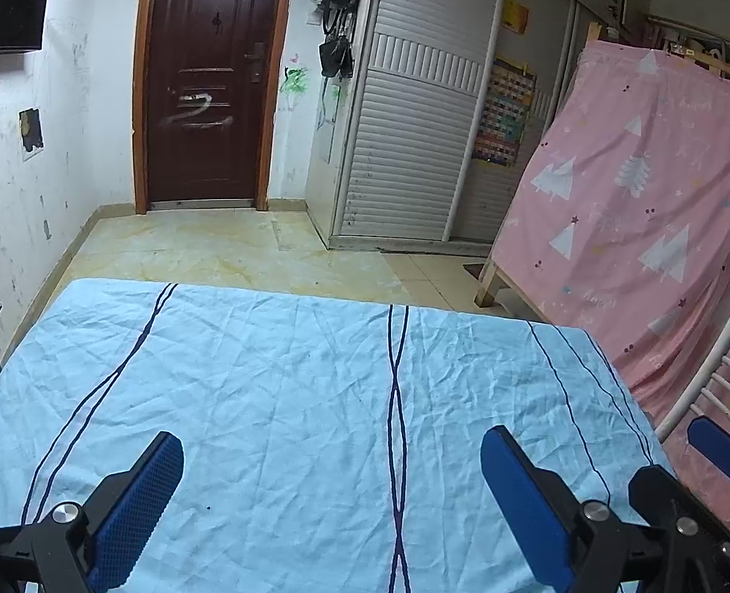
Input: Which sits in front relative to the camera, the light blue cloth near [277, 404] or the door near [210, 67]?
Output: light blue cloth
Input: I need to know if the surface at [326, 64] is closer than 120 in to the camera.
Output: Yes
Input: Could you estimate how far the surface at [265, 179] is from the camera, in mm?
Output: 2377
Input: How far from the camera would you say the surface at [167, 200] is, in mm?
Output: 2242
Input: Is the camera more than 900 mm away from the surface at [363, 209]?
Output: Yes
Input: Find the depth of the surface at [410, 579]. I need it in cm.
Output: 15.3
